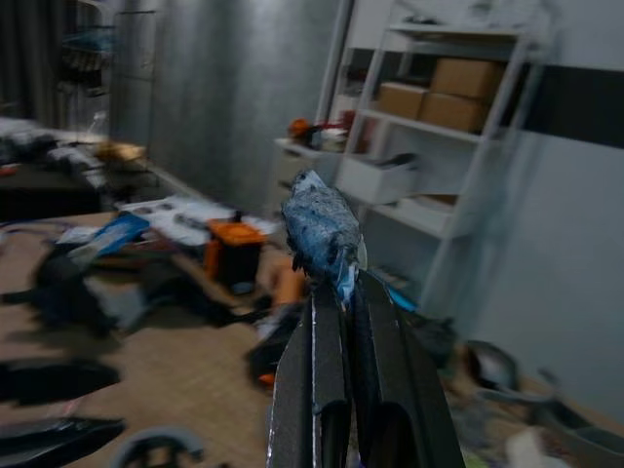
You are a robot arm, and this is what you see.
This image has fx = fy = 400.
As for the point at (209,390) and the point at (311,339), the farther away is the point at (209,390).
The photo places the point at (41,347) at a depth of 39.4 cm.
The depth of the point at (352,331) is 8.4 cm.
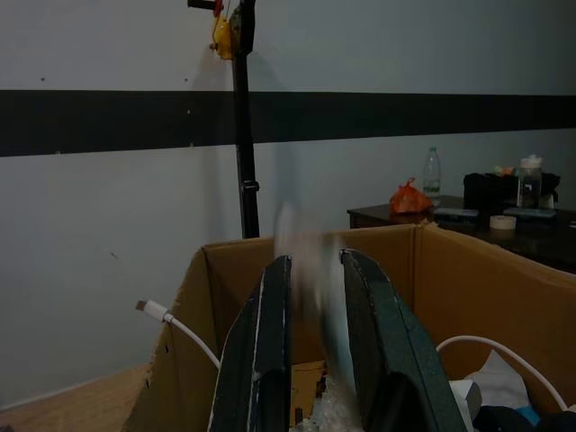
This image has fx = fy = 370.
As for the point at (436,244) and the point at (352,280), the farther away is the point at (436,244).
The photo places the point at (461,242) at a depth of 33.9 cm.
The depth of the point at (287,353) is 6.8 cm.
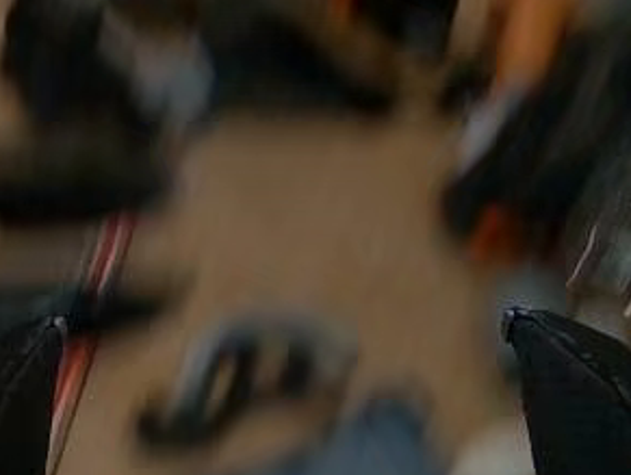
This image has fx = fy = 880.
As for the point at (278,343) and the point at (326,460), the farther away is the point at (278,343).
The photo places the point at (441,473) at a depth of 31.8 cm.
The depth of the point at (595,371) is 9.3 cm.
